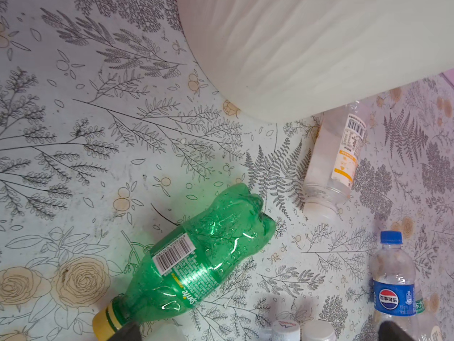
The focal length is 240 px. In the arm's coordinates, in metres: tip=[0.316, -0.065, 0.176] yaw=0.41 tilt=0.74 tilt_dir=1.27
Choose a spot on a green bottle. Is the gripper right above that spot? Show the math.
Green bottle: pixel (201, 251)
Where the gripper would land: (186, 276)
Error right in the image ≈ 0.011 m
Error up in the image ≈ 0.017 m
Image right, in the arm's axes = (cos(yaw), sin(yaw)) = (cos(0.41), sin(0.41)) = (0.917, 0.399)
Image up, in the arm's axes = (-sin(yaw), cos(yaw)) = (-0.399, 0.917)
Move = error right × image right + error up × image up = 0.011 × (0.917, 0.399) + 0.017 × (-0.399, 0.917) = (0.003, 0.020) m
Target = tip + move = (0.316, -0.065) + (0.003, 0.020) = (0.319, -0.045) m
Distance to move = √(0.003² + 0.020²) = 0.02022 m
Lined up (within 0.02 m)? 0.02022 ≥ 0.02, so no
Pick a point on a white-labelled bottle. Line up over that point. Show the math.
White-labelled bottle: pixel (328, 180)
Where the gripper would land: (186, 276)
Error right in the image ≈ 0.165 m
Error up in the image ≈ 0.081 m
Image right, in the arm's axes = (cos(yaw), sin(yaw)) = (cos(0.41), sin(0.41)) = (0.917, 0.399)
Image up, in the arm's axes = (-sin(yaw), cos(yaw)) = (-0.399, 0.917)
Move = error right × image right + error up × image up = 0.165 × (0.917, 0.399) + 0.081 × (-0.399, 0.917) = (0.119, 0.140) m
Target = tip + move = (0.316, -0.065) + (0.119, 0.140) = (0.435, 0.075) m
Distance to move = √(0.119² + 0.140²) = 0.184 m
Lined up before moving (within 0.02 m)? 0.184 ≥ 0.02, so no
